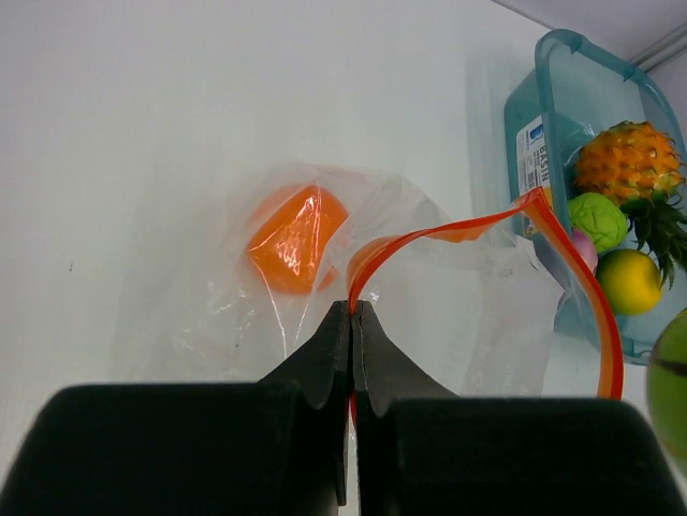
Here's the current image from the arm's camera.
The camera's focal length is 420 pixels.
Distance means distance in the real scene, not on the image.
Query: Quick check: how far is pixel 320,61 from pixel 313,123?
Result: 7.3 cm
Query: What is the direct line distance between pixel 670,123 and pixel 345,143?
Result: 44.1 cm
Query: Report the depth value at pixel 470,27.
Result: 53.8 cm
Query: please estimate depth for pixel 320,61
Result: 41.4 cm
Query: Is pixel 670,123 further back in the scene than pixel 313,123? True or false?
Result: true
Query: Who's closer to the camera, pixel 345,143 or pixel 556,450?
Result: pixel 556,450
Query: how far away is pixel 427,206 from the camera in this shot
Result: 42.2 cm
